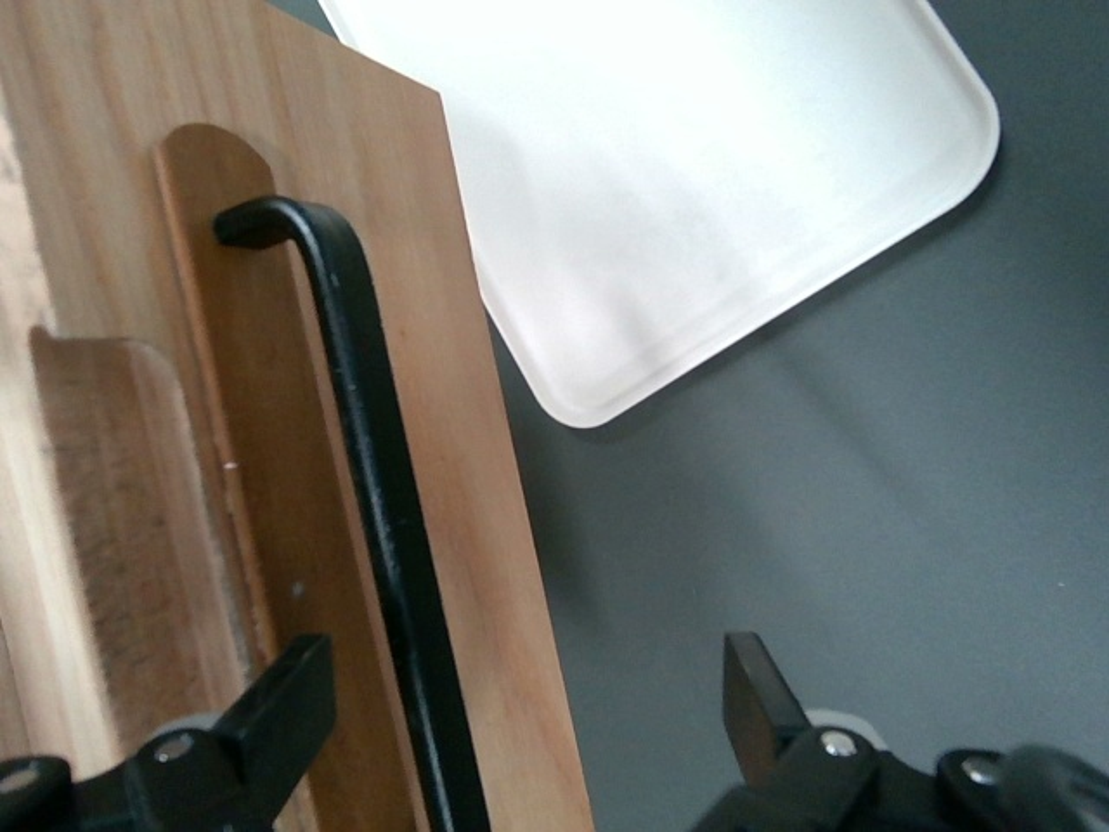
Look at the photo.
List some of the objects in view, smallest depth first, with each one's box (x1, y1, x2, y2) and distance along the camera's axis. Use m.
1. wooden board with handle: [0, 0, 591, 832], 0.129 m
2. white plastic tray: [321, 0, 1000, 426], 0.370 m

